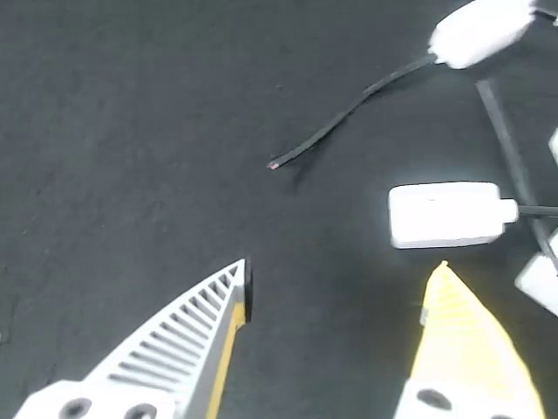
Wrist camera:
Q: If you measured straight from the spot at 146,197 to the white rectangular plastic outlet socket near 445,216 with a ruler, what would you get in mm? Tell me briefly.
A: The distance is about 153 millimetres.
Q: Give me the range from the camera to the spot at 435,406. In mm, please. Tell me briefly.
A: 74 millimetres or so.
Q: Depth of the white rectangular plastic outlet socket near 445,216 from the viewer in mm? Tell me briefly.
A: Roughly 179 millimetres from the viewpoint.
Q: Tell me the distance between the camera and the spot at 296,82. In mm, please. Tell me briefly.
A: I'd estimate 233 millimetres.
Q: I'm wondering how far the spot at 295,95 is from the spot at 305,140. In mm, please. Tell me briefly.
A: About 33 millimetres.
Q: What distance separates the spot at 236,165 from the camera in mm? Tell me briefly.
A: Looks like 219 millimetres.
